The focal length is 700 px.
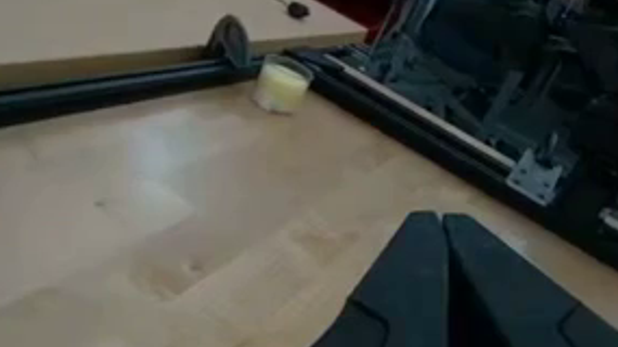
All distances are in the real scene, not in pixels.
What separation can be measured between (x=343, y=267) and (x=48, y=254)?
19.1 cm

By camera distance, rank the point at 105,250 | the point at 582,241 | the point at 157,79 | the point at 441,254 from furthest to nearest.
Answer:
the point at 582,241 > the point at 157,79 > the point at 105,250 > the point at 441,254

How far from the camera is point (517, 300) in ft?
0.247

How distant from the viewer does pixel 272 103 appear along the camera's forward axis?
0.675m

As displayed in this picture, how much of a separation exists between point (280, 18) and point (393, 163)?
0.392 meters

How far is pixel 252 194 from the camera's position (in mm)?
522

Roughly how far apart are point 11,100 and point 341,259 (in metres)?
0.243

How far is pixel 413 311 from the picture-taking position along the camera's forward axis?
7.4cm

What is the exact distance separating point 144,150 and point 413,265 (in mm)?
446

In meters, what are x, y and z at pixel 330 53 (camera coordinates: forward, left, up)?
(1.043, -0.034, 0.180)

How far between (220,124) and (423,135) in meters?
0.252

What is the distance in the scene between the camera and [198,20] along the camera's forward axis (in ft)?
2.714

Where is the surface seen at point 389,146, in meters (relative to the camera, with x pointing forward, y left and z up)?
(0.731, -0.085, 0.029)

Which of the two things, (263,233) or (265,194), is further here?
(265,194)

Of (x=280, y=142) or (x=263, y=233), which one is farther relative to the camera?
(x=280, y=142)

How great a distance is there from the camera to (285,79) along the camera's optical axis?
2.207 feet

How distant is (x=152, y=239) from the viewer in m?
0.426

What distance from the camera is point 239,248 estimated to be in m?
0.453

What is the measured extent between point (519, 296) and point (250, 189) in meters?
0.456

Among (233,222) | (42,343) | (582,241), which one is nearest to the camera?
(42,343)

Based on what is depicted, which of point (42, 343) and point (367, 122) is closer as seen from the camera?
point (42, 343)

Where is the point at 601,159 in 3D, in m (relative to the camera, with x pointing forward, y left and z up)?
(0.694, -0.300, 0.014)

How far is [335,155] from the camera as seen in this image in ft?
2.128
